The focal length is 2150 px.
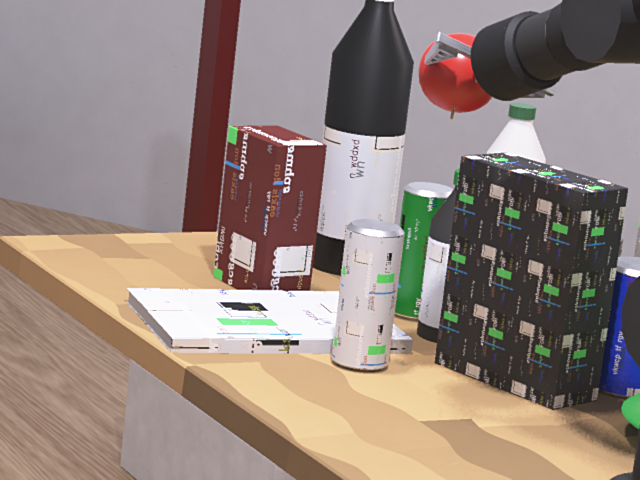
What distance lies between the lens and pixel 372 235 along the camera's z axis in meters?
1.94

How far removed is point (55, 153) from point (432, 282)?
368.0 centimetres

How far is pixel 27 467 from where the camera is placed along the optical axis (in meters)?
3.79

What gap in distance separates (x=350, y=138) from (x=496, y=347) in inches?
15.46

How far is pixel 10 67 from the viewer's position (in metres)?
5.68

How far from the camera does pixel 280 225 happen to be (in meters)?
2.16

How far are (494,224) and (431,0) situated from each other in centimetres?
325.5

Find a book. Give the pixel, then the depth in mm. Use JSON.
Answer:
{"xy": [244, 320], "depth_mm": 2043}

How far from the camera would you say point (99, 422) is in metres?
4.07

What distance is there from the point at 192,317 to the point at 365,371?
0.591 ft

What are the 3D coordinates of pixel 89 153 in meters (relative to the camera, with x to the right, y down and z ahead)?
(-0.603, -0.226, 5.627)

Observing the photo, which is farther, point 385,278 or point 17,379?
point 17,379

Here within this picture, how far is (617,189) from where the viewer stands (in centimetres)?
191.0

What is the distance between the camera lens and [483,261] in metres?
1.97

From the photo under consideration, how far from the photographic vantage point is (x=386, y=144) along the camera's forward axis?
2281 mm

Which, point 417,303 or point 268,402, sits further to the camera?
point 417,303

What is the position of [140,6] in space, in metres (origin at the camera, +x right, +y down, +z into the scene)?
(-0.459, -0.596, 5.491)

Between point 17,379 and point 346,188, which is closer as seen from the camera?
point 346,188
